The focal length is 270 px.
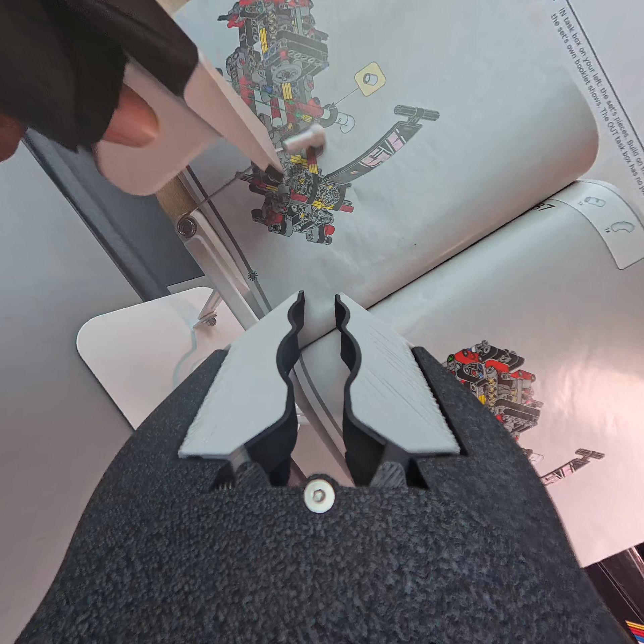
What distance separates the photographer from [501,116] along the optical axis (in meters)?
0.14

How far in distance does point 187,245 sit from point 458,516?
17.2cm

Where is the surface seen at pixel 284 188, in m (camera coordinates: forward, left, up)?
(0.162, 0.022, 0.080)

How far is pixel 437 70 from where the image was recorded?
0.474 feet

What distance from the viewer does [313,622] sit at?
0.04 metres

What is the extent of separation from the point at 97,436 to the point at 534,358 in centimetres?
30.8

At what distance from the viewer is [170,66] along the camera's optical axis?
84mm

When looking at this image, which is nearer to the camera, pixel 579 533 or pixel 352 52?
pixel 352 52

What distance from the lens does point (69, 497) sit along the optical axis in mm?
189

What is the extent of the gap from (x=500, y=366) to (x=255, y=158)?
0.16 metres

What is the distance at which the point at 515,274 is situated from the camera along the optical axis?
0.14 meters

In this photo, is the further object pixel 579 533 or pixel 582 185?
pixel 579 533

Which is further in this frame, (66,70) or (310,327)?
(310,327)

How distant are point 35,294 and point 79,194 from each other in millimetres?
130

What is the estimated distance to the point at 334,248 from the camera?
157 millimetres

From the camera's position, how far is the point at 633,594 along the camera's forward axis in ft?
0.87

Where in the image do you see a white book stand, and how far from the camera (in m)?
(139,345), 0.262 m

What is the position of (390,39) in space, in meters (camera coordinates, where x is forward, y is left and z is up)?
(0.148, -0.037, 0.155)
